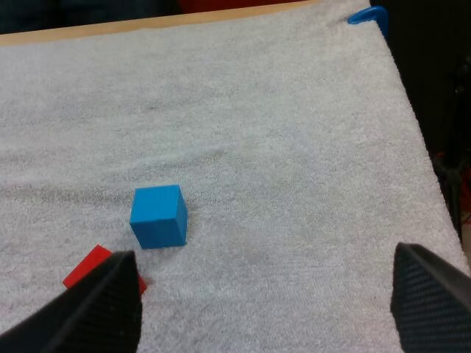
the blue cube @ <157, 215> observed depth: 0.371 m
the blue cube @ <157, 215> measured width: 0.053 m
